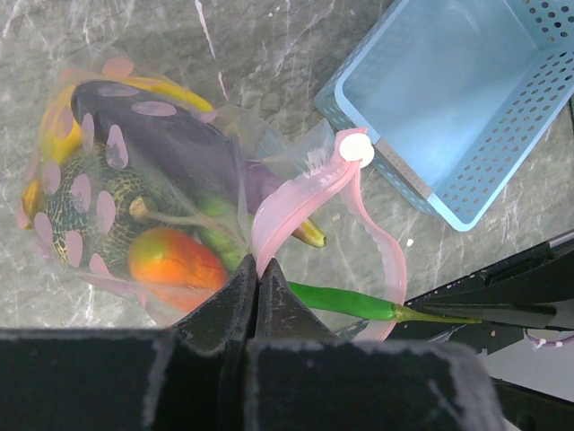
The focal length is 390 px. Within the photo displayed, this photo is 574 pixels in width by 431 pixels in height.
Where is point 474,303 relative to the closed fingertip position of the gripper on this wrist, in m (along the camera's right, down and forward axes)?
(0.107, 0.028, 0.054)

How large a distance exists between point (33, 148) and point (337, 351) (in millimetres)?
401

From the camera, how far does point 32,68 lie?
34.0cm

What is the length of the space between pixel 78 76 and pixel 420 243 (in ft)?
1.371

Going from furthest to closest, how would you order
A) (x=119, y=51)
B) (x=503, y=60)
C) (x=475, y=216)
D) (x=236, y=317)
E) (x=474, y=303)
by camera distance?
1. (x=503, y=60)
2. (x=475, y=216)
3. (x=119, y=51)
4. (x=474, y=303)
5. (x=236, y=317)

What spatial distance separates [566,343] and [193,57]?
25.72 inches

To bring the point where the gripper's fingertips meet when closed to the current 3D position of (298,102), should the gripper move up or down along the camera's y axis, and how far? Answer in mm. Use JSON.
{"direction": "up", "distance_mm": 140}

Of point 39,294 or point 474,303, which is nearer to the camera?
point 474,303

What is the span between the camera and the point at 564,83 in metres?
0.433

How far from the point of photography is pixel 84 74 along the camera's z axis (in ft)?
1.158

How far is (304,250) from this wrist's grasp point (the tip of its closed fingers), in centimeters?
29.5

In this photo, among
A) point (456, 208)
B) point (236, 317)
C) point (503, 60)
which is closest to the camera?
point (236, 317)

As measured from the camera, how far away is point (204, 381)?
45 millimetres

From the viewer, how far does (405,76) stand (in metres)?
0.449

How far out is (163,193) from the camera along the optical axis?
0.225 m

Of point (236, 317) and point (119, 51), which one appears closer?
point (236, 317)

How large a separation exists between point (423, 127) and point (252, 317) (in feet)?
1.406

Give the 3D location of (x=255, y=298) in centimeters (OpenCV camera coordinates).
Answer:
(-0.8, 2.2, 10.3)

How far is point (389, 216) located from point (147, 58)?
31.6 centimetres

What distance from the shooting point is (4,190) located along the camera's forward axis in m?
0.345

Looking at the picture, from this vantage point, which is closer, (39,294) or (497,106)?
(39,294)

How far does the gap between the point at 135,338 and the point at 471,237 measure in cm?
54.2

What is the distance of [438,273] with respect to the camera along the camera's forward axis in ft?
1.650

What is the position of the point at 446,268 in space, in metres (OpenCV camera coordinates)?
(0.207, 0.069, 0.506)

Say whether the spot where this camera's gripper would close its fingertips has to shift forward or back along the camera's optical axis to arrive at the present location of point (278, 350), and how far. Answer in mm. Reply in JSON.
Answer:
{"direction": "back", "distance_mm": 116}

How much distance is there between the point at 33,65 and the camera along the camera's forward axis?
1.116 feet

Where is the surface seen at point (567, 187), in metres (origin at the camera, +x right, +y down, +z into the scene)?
(0.397, -0.040, 0.552)
